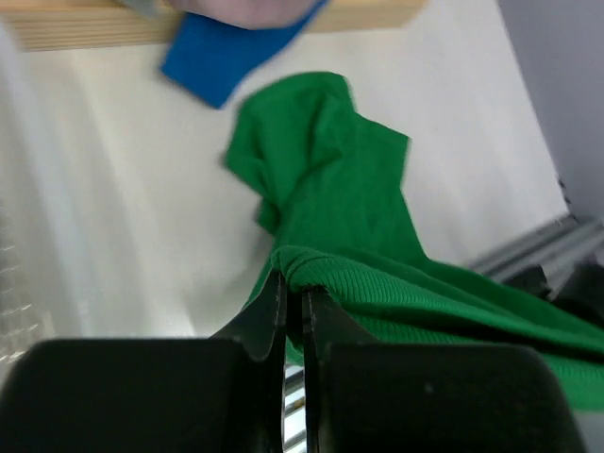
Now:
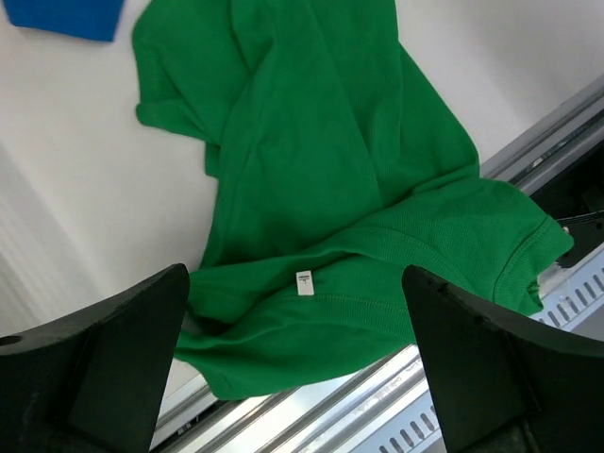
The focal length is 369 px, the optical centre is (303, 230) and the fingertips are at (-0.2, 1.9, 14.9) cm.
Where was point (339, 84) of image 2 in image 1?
[363, 197]
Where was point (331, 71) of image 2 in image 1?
[361, 187]
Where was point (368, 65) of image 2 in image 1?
[380, 194]
